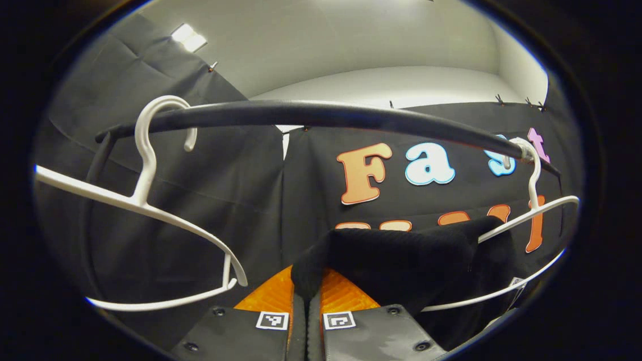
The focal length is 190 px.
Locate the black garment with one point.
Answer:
(399, 256)

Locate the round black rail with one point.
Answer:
(308, 114)

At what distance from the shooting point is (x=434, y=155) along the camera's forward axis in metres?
0.712

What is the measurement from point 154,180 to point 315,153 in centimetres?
80.0

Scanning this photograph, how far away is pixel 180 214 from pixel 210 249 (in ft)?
0.591

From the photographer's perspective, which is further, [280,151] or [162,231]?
[280,151]

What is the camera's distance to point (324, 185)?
0.902 m

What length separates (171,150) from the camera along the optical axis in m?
0.441

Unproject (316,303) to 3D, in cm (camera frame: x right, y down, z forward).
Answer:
(-0.1, 7.6, 7.8)

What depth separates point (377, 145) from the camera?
86.4 cm

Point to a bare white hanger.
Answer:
(142, 205)

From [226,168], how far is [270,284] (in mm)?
684

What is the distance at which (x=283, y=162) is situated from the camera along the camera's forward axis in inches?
42.20

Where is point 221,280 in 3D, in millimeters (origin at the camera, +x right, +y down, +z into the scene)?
(-357, 424, 503)

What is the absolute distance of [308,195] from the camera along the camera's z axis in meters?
0.908

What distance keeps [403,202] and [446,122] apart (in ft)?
2.214

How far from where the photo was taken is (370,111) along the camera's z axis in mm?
103

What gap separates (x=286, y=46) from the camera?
121.1cm

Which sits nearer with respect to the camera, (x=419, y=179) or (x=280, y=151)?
(x=419, y=179)
